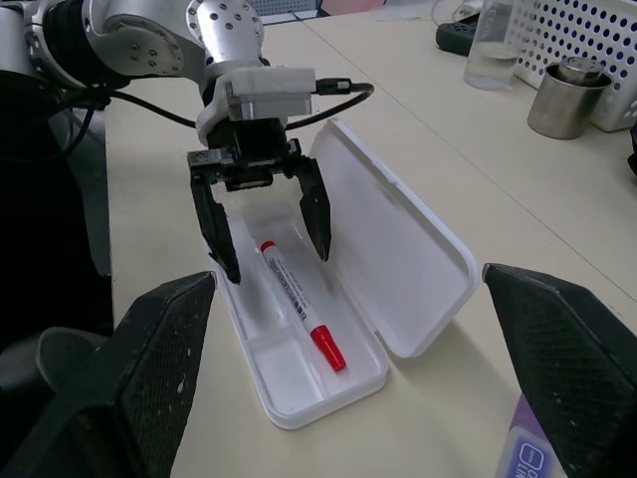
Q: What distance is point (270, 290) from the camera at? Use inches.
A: About 12.4 in from the camera.
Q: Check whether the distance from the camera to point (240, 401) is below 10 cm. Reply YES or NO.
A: NO
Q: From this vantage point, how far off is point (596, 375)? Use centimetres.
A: Around 6.3 cm.
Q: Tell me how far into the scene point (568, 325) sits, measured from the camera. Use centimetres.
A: Its depth is about 6.9 cm.
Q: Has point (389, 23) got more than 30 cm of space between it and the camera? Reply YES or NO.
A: YES
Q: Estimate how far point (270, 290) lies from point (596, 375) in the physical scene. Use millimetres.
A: Somewhere around 266 mm.
